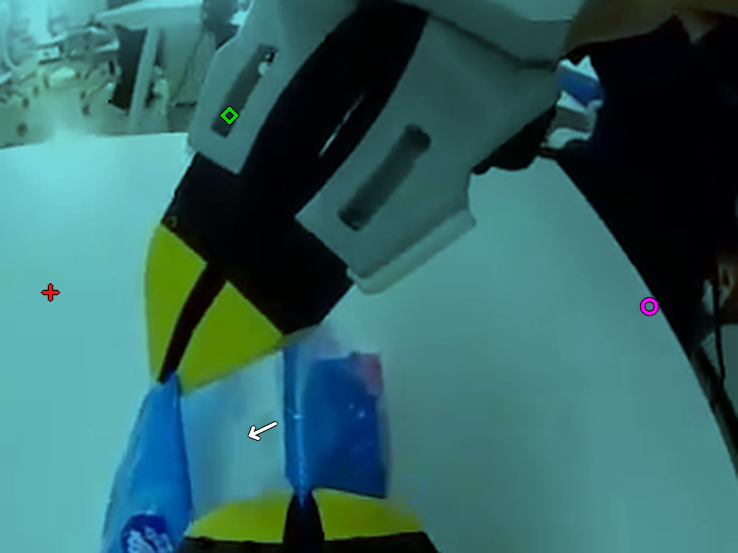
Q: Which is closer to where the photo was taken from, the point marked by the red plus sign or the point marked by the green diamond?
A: the point marked by the green diamond
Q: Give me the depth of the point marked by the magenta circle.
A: 0.291 m
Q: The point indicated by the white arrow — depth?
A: 0.119 m
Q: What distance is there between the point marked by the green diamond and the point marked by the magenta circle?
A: 0.322 m
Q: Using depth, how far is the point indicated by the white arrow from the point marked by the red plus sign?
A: 0.200 m
